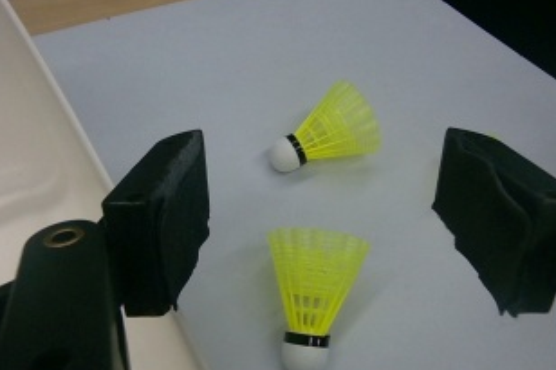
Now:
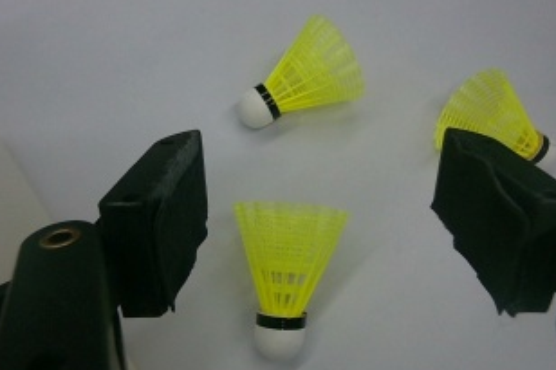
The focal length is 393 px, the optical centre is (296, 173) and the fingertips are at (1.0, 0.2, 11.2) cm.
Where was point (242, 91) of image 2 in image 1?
[274, 139]
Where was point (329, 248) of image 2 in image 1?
[352, 273]
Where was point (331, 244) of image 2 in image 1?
[354, 270]
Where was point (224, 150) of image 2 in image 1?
[255, 189]
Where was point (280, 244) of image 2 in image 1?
[308, 268]
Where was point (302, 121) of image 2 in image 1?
[323, 170]
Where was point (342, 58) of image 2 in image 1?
[363, 117]
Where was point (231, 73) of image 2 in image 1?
[263, 125]
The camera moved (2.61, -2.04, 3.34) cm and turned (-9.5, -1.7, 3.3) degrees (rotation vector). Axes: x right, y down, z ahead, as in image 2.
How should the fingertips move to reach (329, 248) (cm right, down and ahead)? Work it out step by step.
Same point in image 1: (352, 273)
Lens distortion: small
Corrected for the turn = (352, 273) rotated by (9.5, 1.7, -3.3) degrees = (366, 203)
Parallax in y = 203 - 248 = -45 px
Pixels from centre = 203 - 173 = 30 px
Depth = (focal length * move down - pixels from centre * move ahead) / parallax = (393 * (-2.04) - 30 * 3.34) / (-45) = (-801.72 - 100.2) / (-45) = -901.92 / (-45) = 20.0 cm
Right of the camera = (x - centre x) * depth / focal length = (329 - 296) * 20.0 / 393 = 1.7 cm
Down from the camera = (y - centre y) * depth / focal length = (248 - 173) * 20.0 / 393 = 3.8 cm
Offset = (right, down, depth) - fingertips = (1.7, 3.8, 20.0) - (1.0, 0.2, 11.2) = (0.7, 3.6, 8.8) cm
Would closing now pinch that exact spot? no
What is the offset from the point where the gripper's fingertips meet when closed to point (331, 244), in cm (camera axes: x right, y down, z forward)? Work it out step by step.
Same point in image 1: (354, 270)
Lens distortion: small
Corrected for the turn = (354, 270) rotated by (9.5, 1.7, -3.3) degrees = (368, 200)
Parallax in y = 200 - 244 = -44 px
Pixels from centre = 200 - 173 = 27 px
Depth = (focal length * move down - pixels from centre * move ahead) / parallax = (393 * (-2.04) - 27 * 3.34) / (-44) = (-801.72 - 90.18) / (-44) = -891.9 / (-44) = 20.3 cm
Right of the camera = (x - centre x) * depth / focal length = (331 - 296) * 20.3 / 393 = 1.8 cm
Down from the camera = (y - centre y) * depth / focal length = (244 - 173) * 20.3 / 393 = 3.7 cm
Offset = (right, down, depth) - fingertips = (1.8, 3.7, 20.3) - (1.0, 0.2, 11.2) = (0.8, 3.5, 9.1) cm
Would closing now pinch that exact spot? no
